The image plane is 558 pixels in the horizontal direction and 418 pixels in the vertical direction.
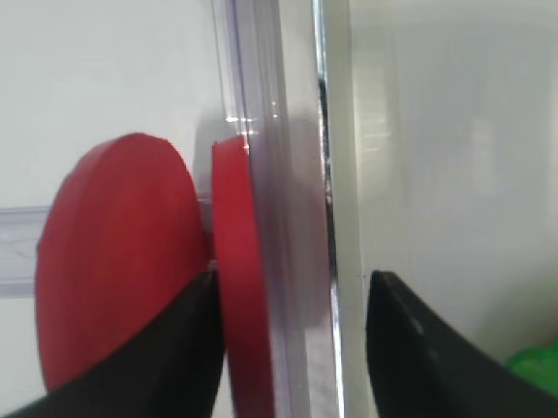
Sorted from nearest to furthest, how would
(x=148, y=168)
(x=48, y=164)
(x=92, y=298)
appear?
(x=92, y=298), (x=148, y=168), (x=48, y=164)

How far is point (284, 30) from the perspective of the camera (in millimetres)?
153

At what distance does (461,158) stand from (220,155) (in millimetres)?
85

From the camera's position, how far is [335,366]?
17.9 cm

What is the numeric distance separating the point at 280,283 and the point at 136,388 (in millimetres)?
106

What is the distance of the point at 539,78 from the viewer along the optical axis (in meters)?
0.145

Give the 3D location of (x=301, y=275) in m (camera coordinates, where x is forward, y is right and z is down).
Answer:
(0.172, 0.008, 0.024)

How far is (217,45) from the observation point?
159 mm

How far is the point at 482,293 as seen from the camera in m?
0.164

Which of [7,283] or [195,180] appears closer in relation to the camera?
[195,180]

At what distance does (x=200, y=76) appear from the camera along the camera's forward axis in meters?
0.162

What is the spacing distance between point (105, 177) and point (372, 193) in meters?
0.089

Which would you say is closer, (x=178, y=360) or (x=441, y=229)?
(x=178, y=360)

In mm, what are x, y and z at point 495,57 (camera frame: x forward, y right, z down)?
(145, 68, -48)

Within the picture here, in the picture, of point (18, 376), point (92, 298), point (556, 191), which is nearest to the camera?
point (92, 298)

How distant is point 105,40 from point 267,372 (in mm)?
127

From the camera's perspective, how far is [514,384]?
71mm

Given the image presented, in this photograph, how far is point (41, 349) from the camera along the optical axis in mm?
97

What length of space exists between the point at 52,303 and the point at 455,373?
7.5cm

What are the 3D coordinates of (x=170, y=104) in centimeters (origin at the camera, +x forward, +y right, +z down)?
(16.7, -3.8, -3.7)

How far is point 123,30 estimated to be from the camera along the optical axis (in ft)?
0.536

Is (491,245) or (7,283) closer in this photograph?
(491,245)
